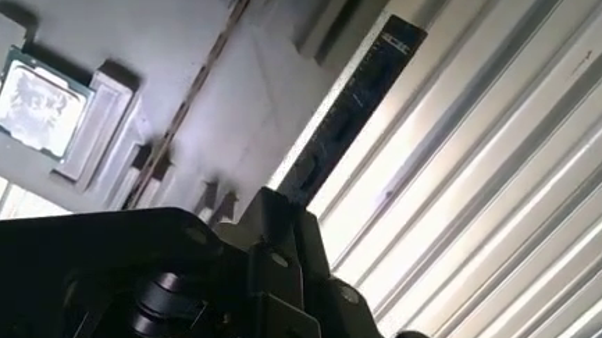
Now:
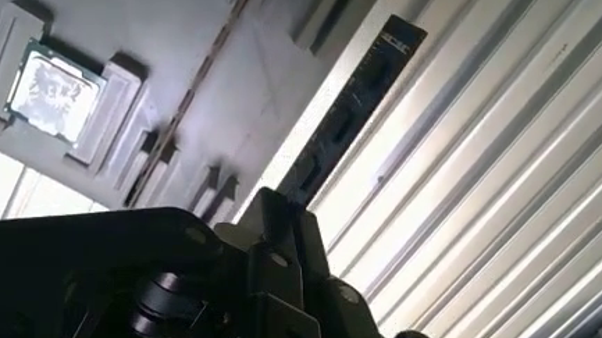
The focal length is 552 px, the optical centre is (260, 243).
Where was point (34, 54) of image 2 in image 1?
[15, 64]
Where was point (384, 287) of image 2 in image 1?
[392, 308]
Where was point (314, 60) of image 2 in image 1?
[319, 70]
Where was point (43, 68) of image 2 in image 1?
[26, 79]
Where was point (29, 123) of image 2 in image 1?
[12, 136]
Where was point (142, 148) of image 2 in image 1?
[134, 163]
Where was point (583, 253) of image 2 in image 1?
out of view
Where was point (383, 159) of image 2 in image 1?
[392, 174]
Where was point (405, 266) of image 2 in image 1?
[414, 286]
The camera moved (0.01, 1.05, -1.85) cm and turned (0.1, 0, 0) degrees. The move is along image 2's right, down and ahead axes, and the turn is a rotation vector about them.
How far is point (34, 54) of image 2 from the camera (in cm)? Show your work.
In image 1: (15, 64)
Lens distortion: small
With the camera's turn undone = (15, 64) rotated by (-0.1, 0, 0) degrees = (15, 65)
Parallax in x = 15 − 34 = -19 px
Pixels from centre = 15 − 260 = -245 px
Depth = (focal length × move right − pixels from centre × move ahead) ÷ parallax = (552 × 0.01 − (-245) × (-1.85)) ÷ (-19) = (5.52 − 453.25) ÷ (-19) = -447.73 ÷ (-19) = 23.6 cm
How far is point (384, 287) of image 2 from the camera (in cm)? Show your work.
In image 1: (392, 308)
Lens distortion: small
With the camera's turn undone = (392, 308) rotated by (-0.1, 0, 0) degrees = (392, 309)
Parallax in y = 309 − 287 = 22 px
Pixels from centre = 309 − 243 = 66 px
Depth = (focal length × move down − pixels from centre × move ahead) ÷ parallax = (552 × 1.05 − 66 × (-1.85)) ÷ 22 = (579.6 − (-122.1)) ÷ 22 = 701.7 ÷ 22 = 31.9 cm
